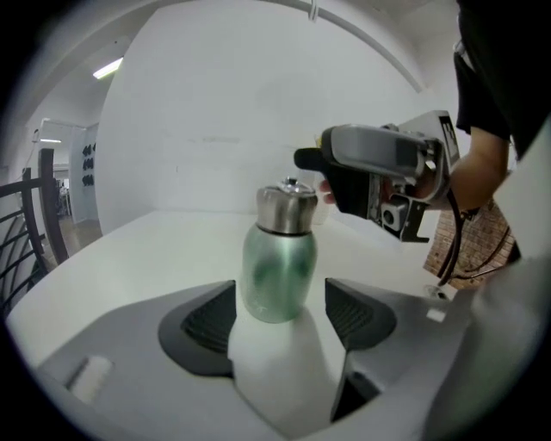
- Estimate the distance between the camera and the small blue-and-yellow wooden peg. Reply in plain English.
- I can't find the small blue-and-yellow wooden peg in this picture.
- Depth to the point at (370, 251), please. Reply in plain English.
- About 35.3cm from the camera.
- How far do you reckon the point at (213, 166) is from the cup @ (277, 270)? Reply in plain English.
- Just about 47.4cm.
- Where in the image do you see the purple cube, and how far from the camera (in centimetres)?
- I can't find the purple cube in this picture.
